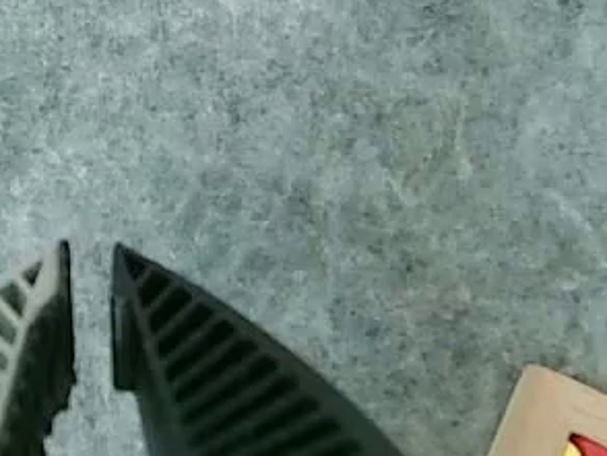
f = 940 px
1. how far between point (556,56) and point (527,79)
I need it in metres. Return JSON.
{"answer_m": 0.008}
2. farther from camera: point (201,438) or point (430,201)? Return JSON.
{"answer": "point (430,201)"}
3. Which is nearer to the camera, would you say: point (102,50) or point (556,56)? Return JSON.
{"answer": "point (102,50)"}
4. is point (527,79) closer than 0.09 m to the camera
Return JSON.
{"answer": false}
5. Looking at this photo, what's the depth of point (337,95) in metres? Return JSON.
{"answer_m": 0.189}
